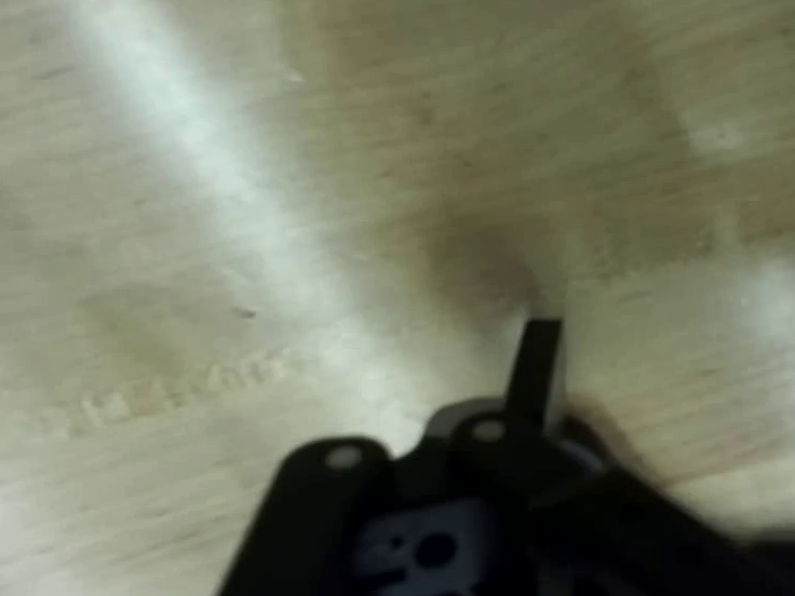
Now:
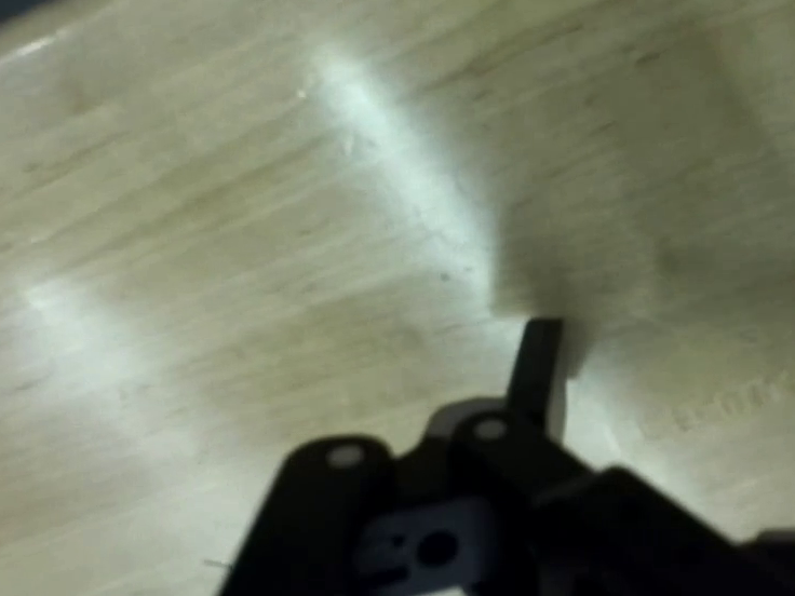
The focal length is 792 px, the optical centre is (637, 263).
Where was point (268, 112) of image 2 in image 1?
out of view
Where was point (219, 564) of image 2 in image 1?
out of view
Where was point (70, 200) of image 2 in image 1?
out of view
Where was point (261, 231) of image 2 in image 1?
out of view
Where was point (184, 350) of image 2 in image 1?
out of view
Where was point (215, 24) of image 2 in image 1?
out of view
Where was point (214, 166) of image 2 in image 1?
out of view
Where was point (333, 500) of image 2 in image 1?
on the gripper
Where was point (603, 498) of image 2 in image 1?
on the gripper
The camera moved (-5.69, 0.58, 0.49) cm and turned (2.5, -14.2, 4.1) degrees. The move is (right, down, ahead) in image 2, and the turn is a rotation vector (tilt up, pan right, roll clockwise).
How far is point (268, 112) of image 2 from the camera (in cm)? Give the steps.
Match in image 1: out of view, so can't triangulate
Depth ~ 15.2 cm
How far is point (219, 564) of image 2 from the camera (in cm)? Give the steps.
Match in image 1: out of view, so can't triangulate
Depth ~ 18.5 cm
